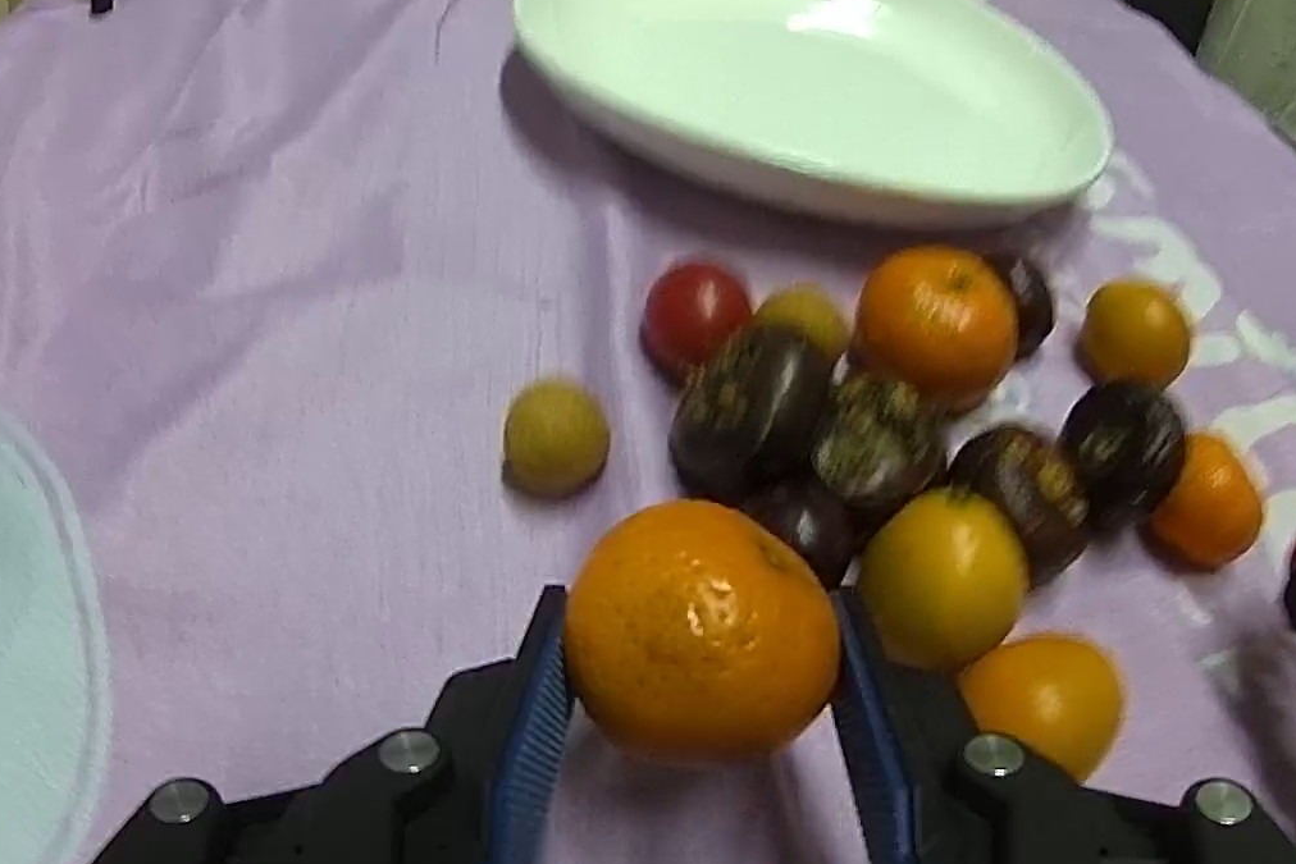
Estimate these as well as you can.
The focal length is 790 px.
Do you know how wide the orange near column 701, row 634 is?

Just about 3.8 centimeters.

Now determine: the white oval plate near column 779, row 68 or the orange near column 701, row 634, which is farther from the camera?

I think the white oval plate.

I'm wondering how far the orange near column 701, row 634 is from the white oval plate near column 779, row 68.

About 28.8 centimeters, straight-line.

